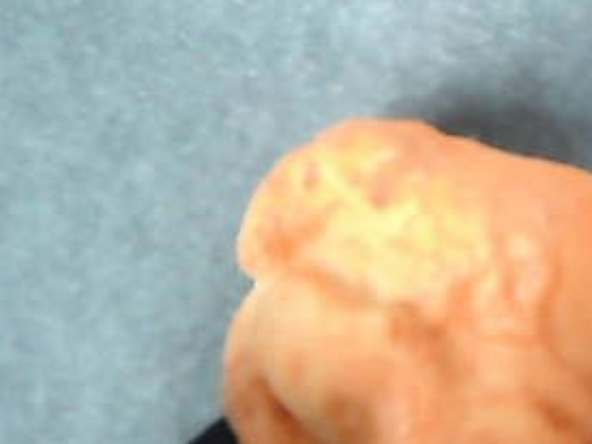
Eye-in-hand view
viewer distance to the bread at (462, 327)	0.09 m
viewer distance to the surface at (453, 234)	0.09 m
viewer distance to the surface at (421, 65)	0.14 m
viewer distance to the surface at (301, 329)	0.09 m
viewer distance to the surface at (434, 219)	0.10 m
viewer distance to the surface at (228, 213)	0.14 m
